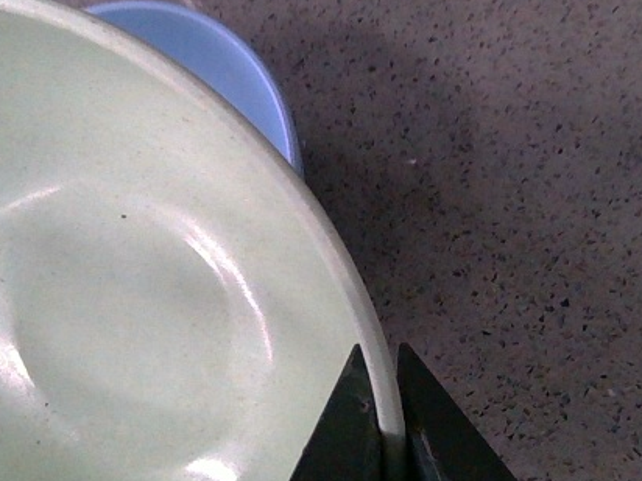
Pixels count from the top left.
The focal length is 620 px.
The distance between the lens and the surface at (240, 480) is 5.2 in.
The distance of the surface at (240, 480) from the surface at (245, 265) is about 1.8 in.
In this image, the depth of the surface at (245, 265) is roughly 5.0 in.
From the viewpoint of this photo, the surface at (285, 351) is 5.0 in away.
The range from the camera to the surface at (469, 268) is 8.7 in.
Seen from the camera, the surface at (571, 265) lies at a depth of 8.4 in.
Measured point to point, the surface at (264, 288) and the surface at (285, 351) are 0.5 in apart.
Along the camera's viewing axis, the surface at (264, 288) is 4.9 in out.
